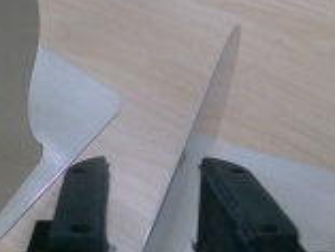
- Tell me the distance from the viewpoint to the spot at [308, 107]. Answer in cm. Roughly is fine. Spell it out.
- twenty-seven centimetres
- What is the direct line distance between the spot at [150, 47] and the spot at [16, 16]? Answer in cm. Roughly is fine. Spell it out.
- fourteen centimetres
- Work out which of the spot at [150, 47] and the spot at [16, 16] is closer to the camera.
- the spot at [16, 16]
- What depth would a depth sensor at the camera report for the spot at [18, 69]? Answer in cm. Roughly is fine. Spell it out.
- eighteen centimetres
- What's the length of the vector from the spot at [171, 78] to the spot at [323, 99]? Answer in cm. Roughly is fine. Spell it out.
- nine centimetres
- what is distance of the spot at [312, 103] to the camera
Answer in cm. Roughly is fine. Spell it out.
- twenty-eight centimetres
- So how far away from us is the spot at [323, 99] in this picture? Answer in cm. Roughly is fine. Spell it out.
- twenty-eight centimetres
